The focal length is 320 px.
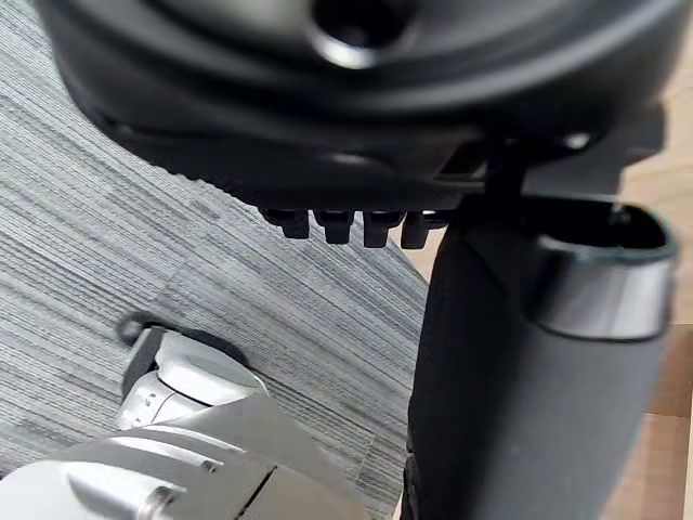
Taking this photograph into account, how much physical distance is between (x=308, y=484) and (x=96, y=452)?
3.91 inches

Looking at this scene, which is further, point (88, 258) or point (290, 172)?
point (88, 258)

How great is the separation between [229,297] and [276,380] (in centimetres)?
17.0

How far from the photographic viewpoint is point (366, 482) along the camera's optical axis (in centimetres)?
62.8

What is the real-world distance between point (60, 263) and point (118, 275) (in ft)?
0.23

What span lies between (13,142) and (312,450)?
0.59 m

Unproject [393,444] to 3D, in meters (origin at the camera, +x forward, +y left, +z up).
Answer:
(0.668, -0.068, -0.348)

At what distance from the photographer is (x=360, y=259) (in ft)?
2.28

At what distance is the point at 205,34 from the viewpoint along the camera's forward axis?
0.05 metres

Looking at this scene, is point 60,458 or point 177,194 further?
point 177,194

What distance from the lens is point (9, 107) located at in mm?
447

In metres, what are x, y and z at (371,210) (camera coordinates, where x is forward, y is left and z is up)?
(0.073, -0.003, 0.015)

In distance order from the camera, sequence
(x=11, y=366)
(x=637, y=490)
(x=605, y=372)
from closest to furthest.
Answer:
(x=605, y=372) → (x=11, y=366) → (x=637, y=490)

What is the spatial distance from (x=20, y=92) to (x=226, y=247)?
361 mm

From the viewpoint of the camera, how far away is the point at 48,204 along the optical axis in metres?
0.46

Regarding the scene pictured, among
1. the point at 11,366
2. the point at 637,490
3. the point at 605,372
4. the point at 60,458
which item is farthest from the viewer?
the point at 637,490

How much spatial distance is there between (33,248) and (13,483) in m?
0.46

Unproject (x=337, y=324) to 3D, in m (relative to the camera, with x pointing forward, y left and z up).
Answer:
(0.649, 0.047, -0.096)

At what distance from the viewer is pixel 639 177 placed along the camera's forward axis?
13.88 inches

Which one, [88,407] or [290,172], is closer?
[290,172]

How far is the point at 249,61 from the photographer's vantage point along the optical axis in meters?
0.04

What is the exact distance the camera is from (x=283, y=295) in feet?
1.98

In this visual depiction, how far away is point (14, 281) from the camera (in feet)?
1.41
